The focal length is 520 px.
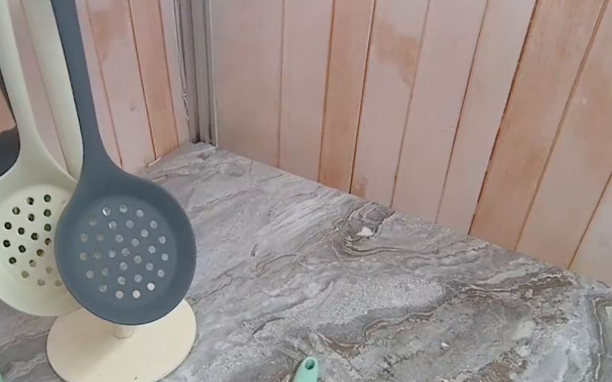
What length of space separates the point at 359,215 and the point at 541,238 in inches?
9.58

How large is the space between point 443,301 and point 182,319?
27.9 cm

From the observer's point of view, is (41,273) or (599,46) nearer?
(41,273)

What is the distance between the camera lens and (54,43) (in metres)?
0.329

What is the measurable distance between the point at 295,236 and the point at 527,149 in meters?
0.304

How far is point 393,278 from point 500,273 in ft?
0.427

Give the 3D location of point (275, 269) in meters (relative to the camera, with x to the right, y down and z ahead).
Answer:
(-0.035, 0.087, 0.590)

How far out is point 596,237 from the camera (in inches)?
26.12

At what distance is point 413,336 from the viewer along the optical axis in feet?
1.697

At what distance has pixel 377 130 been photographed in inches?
29.59

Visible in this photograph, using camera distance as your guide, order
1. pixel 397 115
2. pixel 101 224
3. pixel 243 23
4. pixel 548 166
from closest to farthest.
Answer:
1. pixel 101 224
2. pixel 548 166
3. pixel 397 115
4. pixel 243 23

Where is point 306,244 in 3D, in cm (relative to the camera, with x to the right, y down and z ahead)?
(0.1, 6.5, 63.3)

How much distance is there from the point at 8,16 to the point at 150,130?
46.4 centimetres

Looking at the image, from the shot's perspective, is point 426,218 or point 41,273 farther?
point 426,218

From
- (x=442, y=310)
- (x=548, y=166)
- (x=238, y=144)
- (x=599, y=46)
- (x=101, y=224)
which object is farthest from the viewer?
(x=238, y=144)

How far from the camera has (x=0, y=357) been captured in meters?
0.465

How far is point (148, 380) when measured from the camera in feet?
1.466

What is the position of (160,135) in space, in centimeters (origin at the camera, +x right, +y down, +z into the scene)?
(-21.3, -6.9, 79.3)

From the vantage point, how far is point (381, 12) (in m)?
0.693

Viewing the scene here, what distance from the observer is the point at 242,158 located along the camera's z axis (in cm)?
79.3

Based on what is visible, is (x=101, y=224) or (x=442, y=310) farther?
(x=442, y=310)

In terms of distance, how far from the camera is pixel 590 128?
626 mm

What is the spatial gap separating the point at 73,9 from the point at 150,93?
452 millimetres
